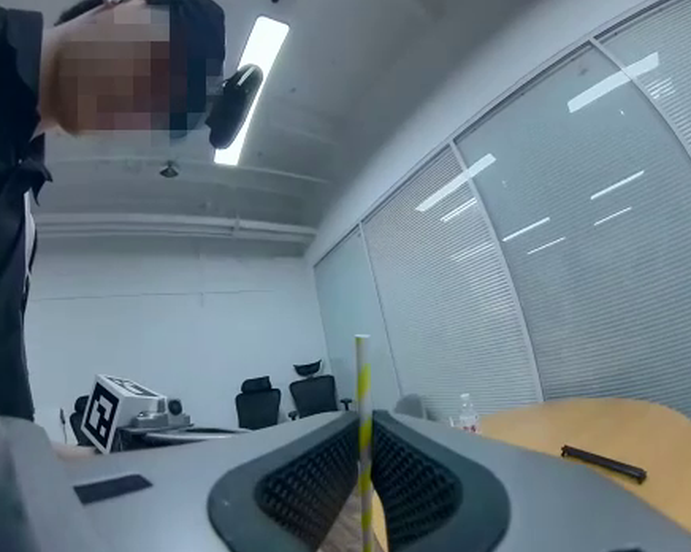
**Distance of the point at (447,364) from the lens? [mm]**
1457 millimeters

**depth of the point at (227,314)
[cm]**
267.8 centimeters

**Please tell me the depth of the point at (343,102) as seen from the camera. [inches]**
91.4 inches

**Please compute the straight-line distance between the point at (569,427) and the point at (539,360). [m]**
0.491 meters

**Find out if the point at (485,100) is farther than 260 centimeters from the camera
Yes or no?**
No

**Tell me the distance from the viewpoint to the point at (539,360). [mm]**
949 millimeters

